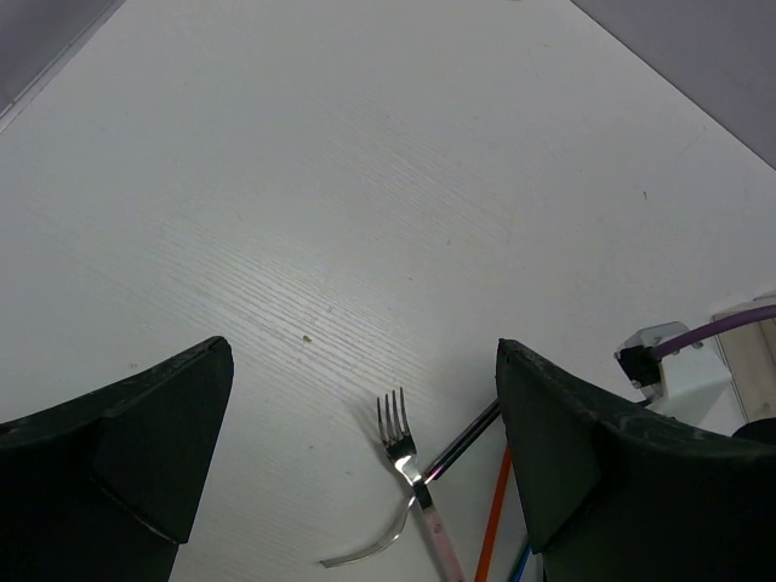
In the left-right direction, the orange chopstick at pixel (x=486, y=554) is displaced from the claw by 0.091m right.
In the left-right direction, the fork at pixel (x=394, y=431) is displaced from the claw by 0.017m right.
For the fingertips to be even with the fork at pixel (x=394, y=431), the arm must advance 0.071m.
The distance from the camera to the orange chopstick at pixel (x=486, y=554) is 0.374m.
